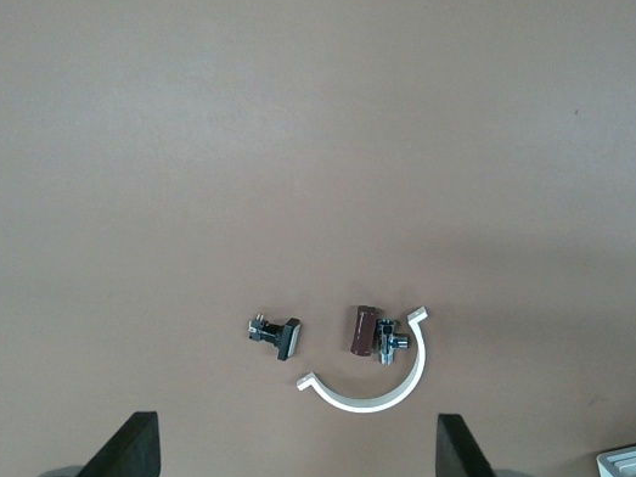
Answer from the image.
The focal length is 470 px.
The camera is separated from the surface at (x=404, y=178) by sixty centimetres.
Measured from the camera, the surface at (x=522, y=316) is sixty-one centimetres away.
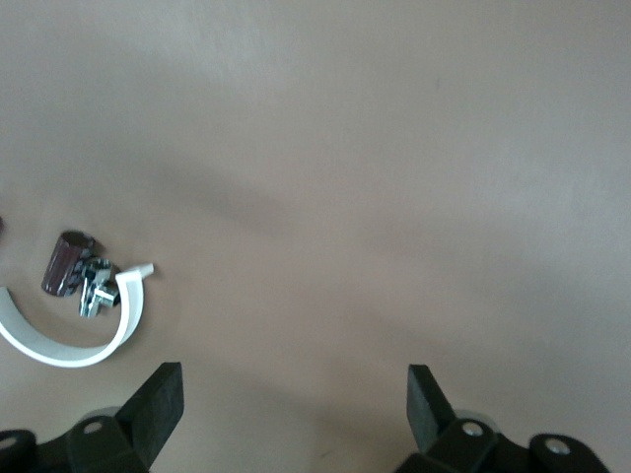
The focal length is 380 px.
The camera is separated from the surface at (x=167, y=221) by thirty-six centimetres.
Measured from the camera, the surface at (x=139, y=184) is thirty-five centimetres away.
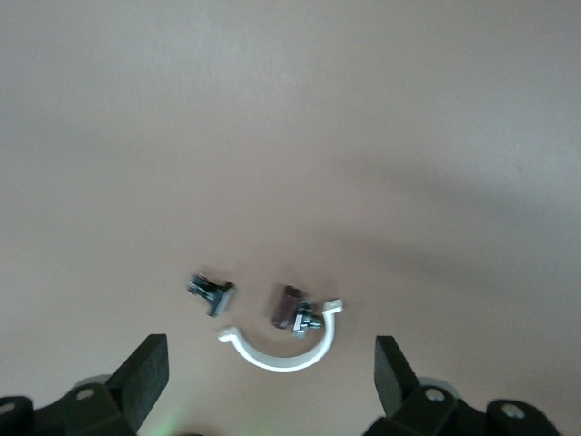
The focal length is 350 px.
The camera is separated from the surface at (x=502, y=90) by forty-three centimetres.
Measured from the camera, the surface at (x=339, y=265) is fifty-two centimetres away.
